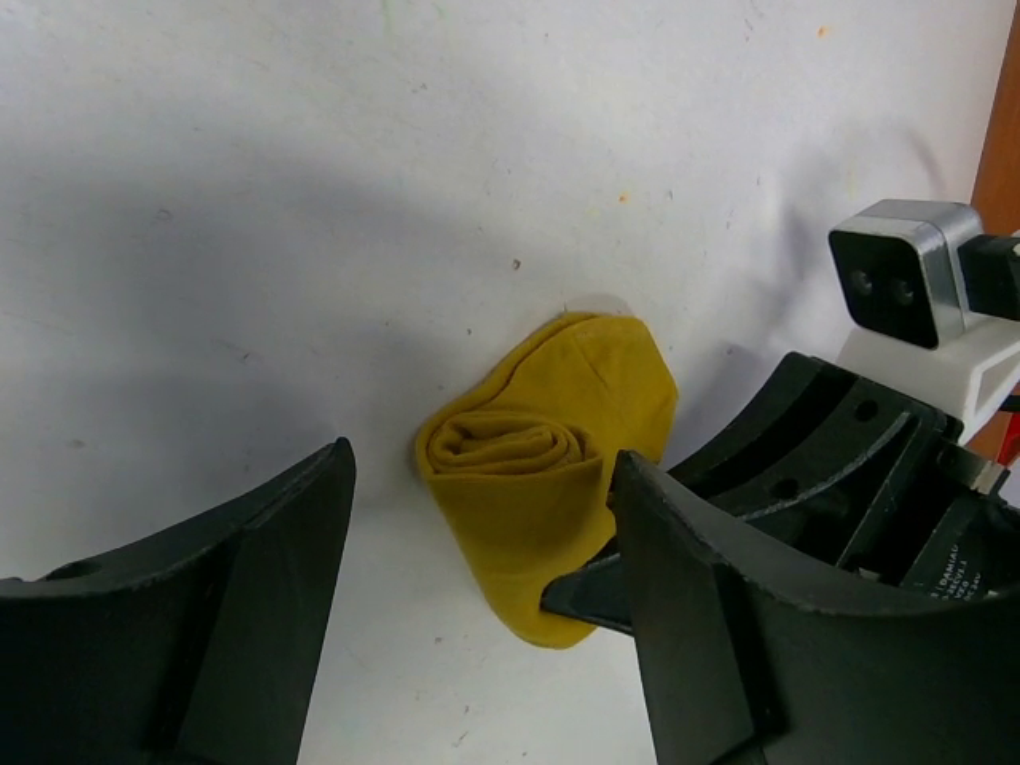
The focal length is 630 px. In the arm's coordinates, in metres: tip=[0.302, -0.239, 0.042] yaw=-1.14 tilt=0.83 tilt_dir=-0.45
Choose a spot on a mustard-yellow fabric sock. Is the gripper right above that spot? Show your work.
Mustard-yellow fabric sock: at (518, 455)
Where the gripper would land: (414, 417)
Offset right in the picture ≈ 0.018 m
Offset up in the picture ≈ -0.008 m
Picture right, in the arm's axes = (cos(yaw), sin(yaw)) = (cos(-1.14), sin(-1.14)) = (0.418, -0.909)
Picture up, in the arm's axes = (-sin(yaw), cos(yaw)) = (0.909, 0.418)
Move = offset right × picture right + offset up × picture up = 0.018 × (0.418, -0.909) + (-0.008) × (0.909, 0.418) = (0.000, -0.020) m
Target = tip + move = (0.302, -0.239) + (0.000, -0.020) = (0.302, -0.259) m
Length of the move = √(0.000² + (-0.020)²) = 0.02000 m
Lined up (within 0.02 m)? 0.02000 ≥ 0.02, so no
